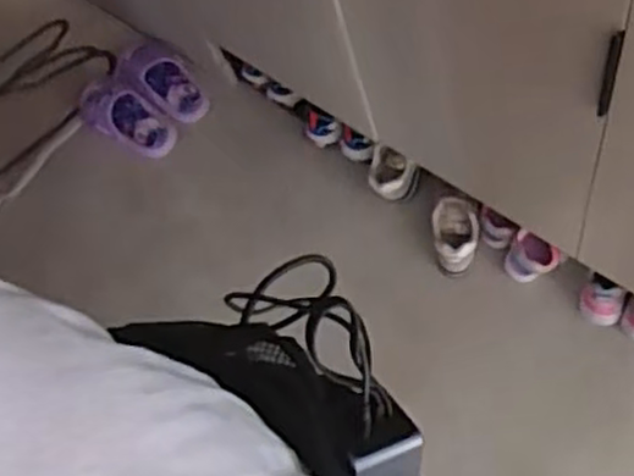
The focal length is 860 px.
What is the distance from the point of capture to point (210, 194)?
179.0cm

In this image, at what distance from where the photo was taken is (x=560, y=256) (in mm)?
1460

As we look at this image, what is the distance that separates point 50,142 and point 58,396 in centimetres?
161.9

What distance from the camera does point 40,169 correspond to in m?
1.856

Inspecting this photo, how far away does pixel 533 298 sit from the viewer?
150.4cm

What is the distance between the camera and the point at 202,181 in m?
1.795

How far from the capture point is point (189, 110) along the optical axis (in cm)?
174.8

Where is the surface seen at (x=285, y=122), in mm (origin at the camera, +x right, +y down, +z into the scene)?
(-55, -232, 1754)

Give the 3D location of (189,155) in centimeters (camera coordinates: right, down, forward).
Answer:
(-24.3, -16.8, 180.3)

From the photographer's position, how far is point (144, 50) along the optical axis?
181.9 cm

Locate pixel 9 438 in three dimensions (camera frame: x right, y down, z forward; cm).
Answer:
(-9.1, 6.1, 28.8)

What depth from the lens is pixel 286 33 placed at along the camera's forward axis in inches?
52.80

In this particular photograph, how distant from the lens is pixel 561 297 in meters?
1.483
